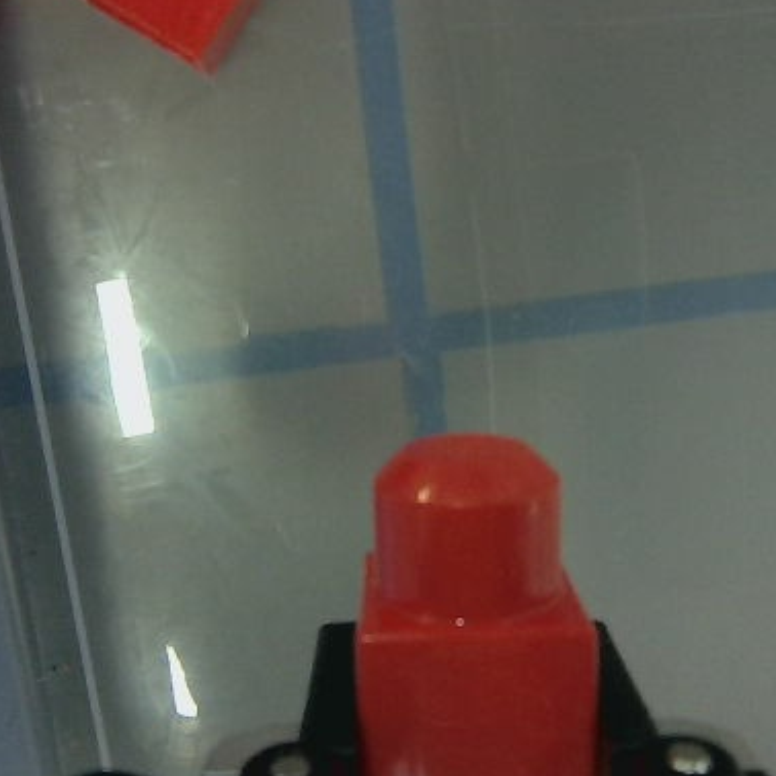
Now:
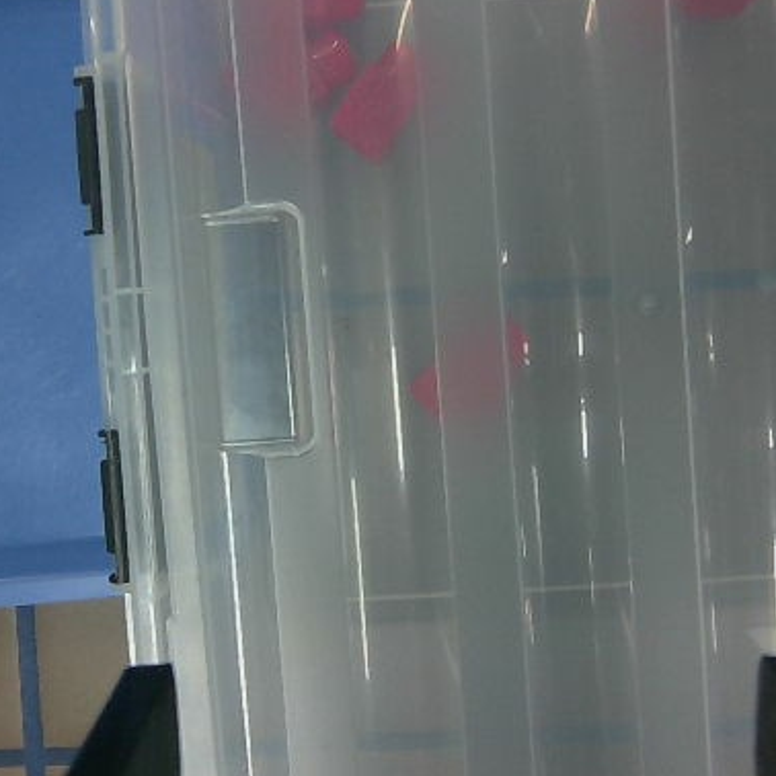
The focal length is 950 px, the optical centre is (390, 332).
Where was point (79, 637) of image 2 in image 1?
out of view
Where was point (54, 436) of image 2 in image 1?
out of view
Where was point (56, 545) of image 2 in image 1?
out of view
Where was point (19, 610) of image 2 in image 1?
out of view
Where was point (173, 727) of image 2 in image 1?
on the gripper
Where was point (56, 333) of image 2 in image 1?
out of view
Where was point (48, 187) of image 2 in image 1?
out of view
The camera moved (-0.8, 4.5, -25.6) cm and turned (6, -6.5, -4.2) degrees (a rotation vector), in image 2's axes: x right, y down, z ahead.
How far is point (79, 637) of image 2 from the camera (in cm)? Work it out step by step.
Match in image 1: out of view, so can't triangulate
Depth by eye ~ 49.8 cm
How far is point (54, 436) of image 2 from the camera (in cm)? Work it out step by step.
Match in image 1: out of view, so can't triangulate
Depth by eye ~ 49.1 cm
